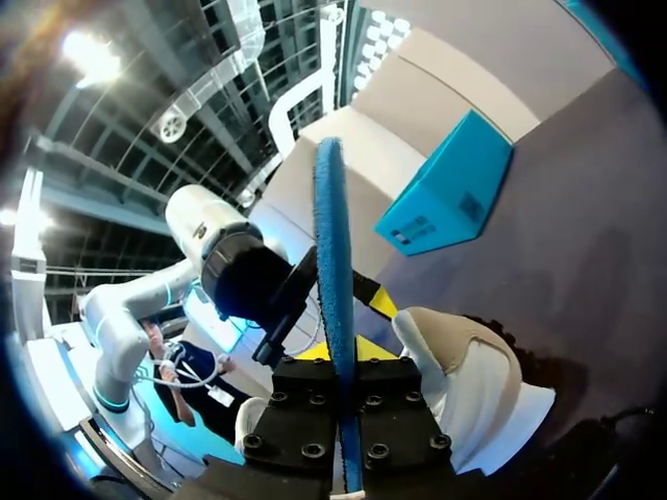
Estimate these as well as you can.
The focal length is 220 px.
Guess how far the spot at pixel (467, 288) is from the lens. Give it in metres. I'd say 0.274 metres.
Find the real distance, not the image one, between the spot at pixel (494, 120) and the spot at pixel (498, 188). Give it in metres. Close to 2.039 metres.
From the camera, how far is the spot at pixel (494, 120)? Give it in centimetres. It's about 150.8 centimetres away.
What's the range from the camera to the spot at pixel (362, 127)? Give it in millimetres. 1824 millimetres.
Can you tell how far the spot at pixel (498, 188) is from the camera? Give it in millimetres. The camera is 353 millimetres from the spot at pixel (498, 188).
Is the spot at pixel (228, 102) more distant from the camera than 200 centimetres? yes
